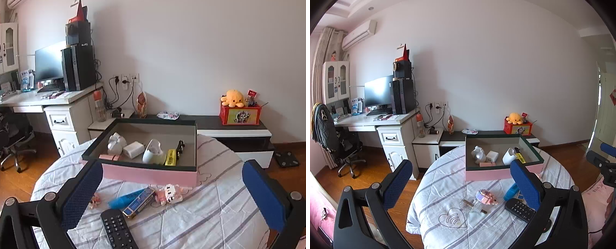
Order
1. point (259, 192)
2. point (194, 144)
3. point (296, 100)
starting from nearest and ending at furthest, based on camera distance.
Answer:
1. point (259, 192)
2. point (194, 144)
3. point (296, 100)

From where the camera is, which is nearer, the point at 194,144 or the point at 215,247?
the point at 215,247

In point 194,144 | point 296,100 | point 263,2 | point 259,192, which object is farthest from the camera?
point 296,100

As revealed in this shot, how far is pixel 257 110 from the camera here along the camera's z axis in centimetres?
116.6

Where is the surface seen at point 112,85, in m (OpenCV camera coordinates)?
(-0.395, -0.369, 1.545)

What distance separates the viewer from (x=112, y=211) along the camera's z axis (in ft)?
0.96

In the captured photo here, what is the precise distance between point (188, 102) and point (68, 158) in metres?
1.21

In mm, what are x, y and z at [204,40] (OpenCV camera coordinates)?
(421, -701, 1229)

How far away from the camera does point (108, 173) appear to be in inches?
15.41

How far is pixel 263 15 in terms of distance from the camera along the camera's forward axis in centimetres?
99.5

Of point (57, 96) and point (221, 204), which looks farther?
point (57, 96)

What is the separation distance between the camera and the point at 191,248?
0.21 meters

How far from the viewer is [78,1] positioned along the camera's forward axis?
1.03 meters

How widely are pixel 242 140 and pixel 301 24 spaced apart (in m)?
1.33

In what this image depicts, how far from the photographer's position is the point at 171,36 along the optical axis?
49.97 inches

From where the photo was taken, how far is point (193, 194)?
0.33m

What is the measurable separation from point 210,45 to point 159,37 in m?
0.44

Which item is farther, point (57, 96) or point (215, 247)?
point (57, 96)

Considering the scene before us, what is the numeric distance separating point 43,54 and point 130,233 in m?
1.88

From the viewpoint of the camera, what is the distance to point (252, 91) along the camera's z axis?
4.255ft

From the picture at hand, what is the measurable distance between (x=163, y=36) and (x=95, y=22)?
2.298ft

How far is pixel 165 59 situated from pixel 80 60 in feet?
2.37

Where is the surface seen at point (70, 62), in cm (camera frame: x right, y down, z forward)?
(-68.8, -48.3, 117.6)
